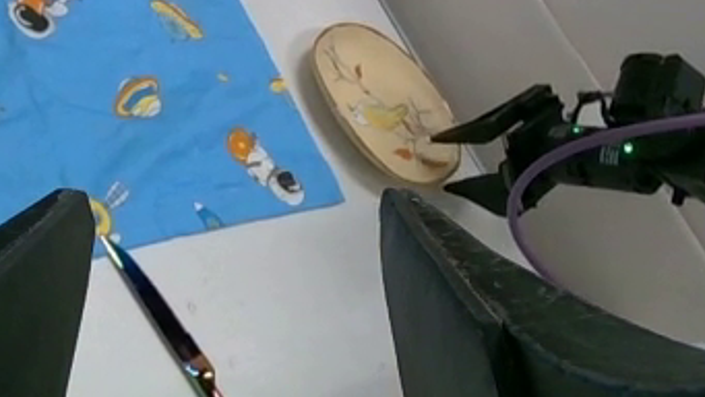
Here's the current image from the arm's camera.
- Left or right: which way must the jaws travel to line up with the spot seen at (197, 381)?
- Left.
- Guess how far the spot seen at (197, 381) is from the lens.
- 0.523m.
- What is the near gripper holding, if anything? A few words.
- Nothing, its jaws look open
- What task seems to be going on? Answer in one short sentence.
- Robot arms seem to be handling items on a table, perhaps about to pick up the shiny metallic utensil.
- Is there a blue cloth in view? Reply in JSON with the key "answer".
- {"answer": "yes"}
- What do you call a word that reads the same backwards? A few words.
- A palindrome
